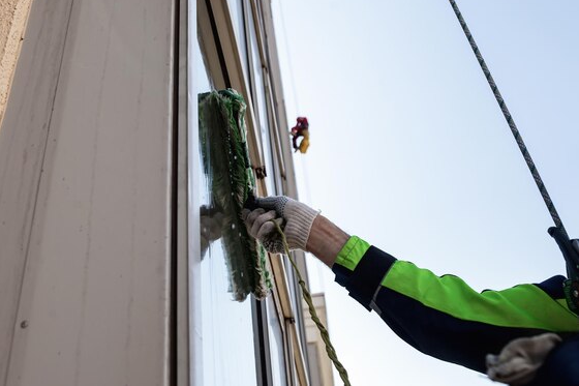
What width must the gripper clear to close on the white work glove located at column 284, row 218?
11 cm
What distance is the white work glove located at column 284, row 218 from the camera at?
148 cm
